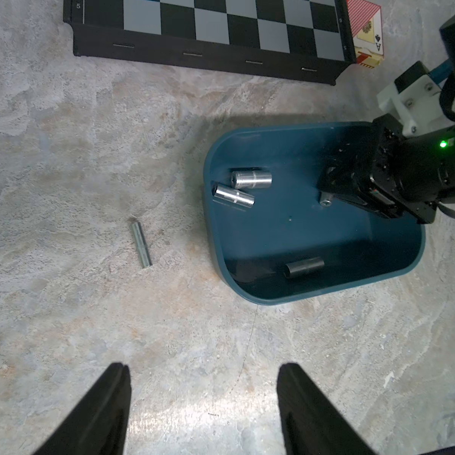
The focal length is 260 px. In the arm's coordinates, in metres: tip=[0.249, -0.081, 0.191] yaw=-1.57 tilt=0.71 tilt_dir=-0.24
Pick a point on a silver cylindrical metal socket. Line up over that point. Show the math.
Silver cylindrical metal socket: pixel (245, 179)
Spot straight below the gripper: (169, 320)
Gap right in the image ≈ 0.082 m
Gap up in the image ≈ 0.149 m
Image right, in the arm's axes = (cos(yaw), sin(yaw)) = (cos(-1.57), sin(-1.57)) = (0.001, -1.000)
Image up, in the arm's axes = (-sin(yaw), cos(yaw)) = (1.000, 0.001)
Move = gap right × image right + gap up × image up = 0.082 × (0.001, -1.000) + 0.149 × (1.000, 0.001) = (0.149, -0.082) m
Target = tip + move = (0.249, -0.081) + (0.149, -0.082) = (0.398, -0.163) m
Distance to move = √(0.149² + (-0.082)²) = 0.170 m
Lined up already (within 0.02 m)? 0.170 ≥ 0.02, so no
